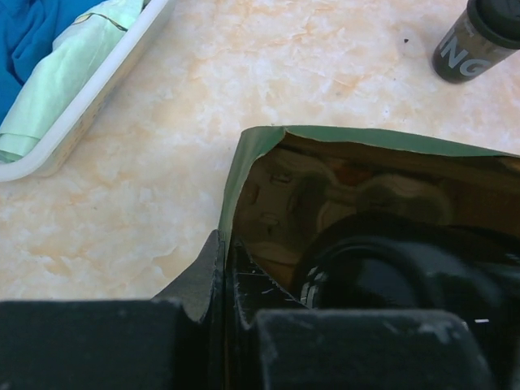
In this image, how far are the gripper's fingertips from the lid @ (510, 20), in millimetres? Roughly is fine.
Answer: Approximately 430 millimeters.
